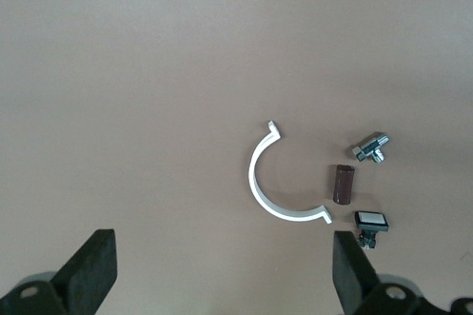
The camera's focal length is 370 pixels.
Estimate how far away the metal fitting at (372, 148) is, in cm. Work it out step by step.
Actual size: about 4.2 cm
Edges: (367, 139), (380, 162)
Size in pixels = sqrt((380 - 367)^2 + (162 - 139)^2) = 26 px
Distance = focal length * actual size / size in pixels = 370 * 4.2 / 26 = 59.8 cm
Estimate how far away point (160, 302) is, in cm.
72.0
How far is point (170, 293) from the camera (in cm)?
71.3
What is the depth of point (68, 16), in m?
0.617
